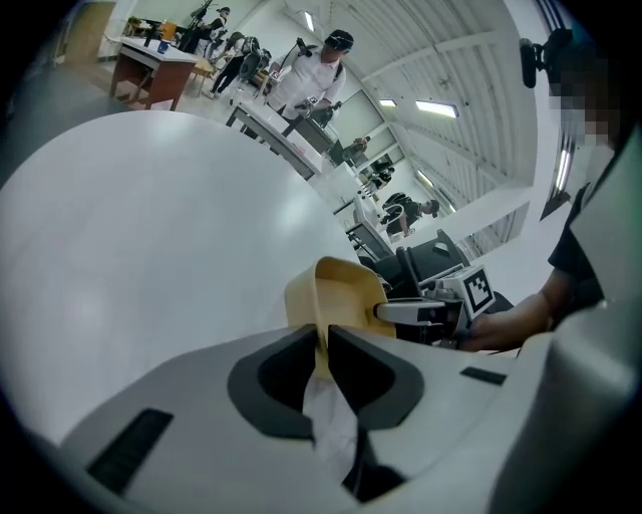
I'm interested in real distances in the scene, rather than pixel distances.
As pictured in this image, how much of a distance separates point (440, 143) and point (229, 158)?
448.0cm

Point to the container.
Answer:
(346, 297)

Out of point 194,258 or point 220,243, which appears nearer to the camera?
point 194,258

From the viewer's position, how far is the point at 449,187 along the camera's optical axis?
12.050ft

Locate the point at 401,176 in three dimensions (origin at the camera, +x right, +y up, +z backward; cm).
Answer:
(318.9, 303.3, -511.2)

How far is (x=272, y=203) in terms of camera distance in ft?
0.66

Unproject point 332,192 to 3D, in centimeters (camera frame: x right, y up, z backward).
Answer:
(30.9, 149.0, -349.4)

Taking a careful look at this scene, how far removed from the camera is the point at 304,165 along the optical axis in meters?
0.95

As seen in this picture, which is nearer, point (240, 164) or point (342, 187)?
point (240, 164)

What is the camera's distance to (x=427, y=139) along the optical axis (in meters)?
2.87

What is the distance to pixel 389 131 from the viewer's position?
179.10 inches

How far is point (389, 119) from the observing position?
430.5 cm

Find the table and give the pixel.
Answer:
(149, 250)

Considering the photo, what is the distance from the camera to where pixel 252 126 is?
0.74 m

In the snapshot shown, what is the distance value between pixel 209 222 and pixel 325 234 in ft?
0.62

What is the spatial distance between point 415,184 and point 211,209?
22.496 ft

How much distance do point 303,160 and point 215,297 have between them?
103.4 centimetres

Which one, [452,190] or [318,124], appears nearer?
[318,124]

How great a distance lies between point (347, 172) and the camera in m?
3.35
